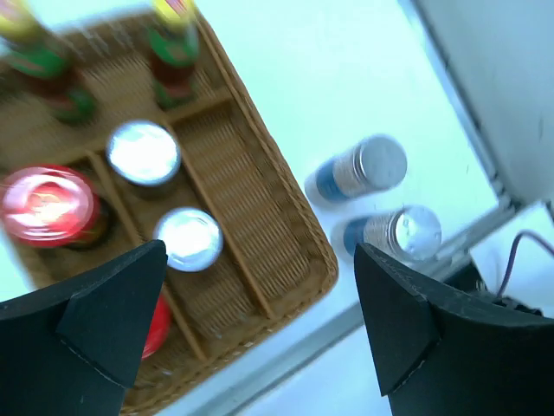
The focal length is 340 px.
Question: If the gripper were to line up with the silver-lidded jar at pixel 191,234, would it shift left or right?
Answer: left

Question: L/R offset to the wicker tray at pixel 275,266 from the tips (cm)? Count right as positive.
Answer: 1.1

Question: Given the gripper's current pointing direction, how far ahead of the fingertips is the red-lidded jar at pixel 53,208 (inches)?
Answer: 3.4

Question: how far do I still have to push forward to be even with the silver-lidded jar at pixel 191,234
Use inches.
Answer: 4.4

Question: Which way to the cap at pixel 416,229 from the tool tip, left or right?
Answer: right

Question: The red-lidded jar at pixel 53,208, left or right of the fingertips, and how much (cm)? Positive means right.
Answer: -16.6

